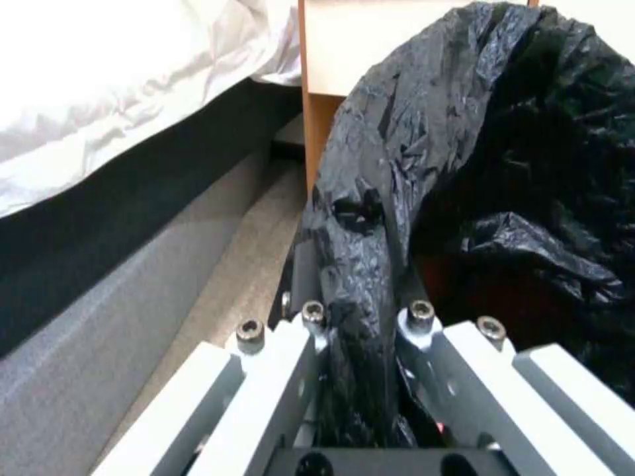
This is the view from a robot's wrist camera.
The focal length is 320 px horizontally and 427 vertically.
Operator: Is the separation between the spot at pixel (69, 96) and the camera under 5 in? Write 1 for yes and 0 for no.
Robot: 0
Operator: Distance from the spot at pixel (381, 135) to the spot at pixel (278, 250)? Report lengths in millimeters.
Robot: roughly 698 mm
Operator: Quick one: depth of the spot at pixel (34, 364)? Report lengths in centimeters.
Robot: roughly 35.2 cm
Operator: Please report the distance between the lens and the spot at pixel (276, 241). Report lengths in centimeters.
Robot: roughly 84.1 cm
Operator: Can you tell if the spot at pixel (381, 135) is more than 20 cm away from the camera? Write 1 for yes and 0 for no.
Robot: 0
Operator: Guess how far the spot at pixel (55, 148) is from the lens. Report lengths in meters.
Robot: roughly 0.321 m
